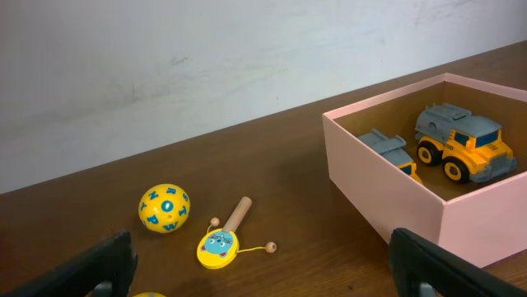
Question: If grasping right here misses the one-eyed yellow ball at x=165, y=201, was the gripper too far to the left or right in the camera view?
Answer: right

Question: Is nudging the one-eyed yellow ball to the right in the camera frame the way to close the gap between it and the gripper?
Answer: yes

